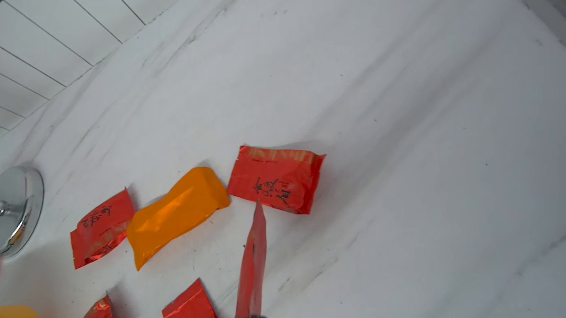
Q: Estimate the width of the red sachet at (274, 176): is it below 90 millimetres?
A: Yep.
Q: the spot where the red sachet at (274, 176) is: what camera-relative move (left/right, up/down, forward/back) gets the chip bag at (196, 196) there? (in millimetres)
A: Right 83 millimetres / up 20 millimetres / back 21 millimetres.
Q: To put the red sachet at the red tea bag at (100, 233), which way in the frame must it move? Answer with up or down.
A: Down.
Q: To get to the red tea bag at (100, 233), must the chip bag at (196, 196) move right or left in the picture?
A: Left.
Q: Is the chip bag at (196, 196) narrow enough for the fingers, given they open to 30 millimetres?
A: Nope.
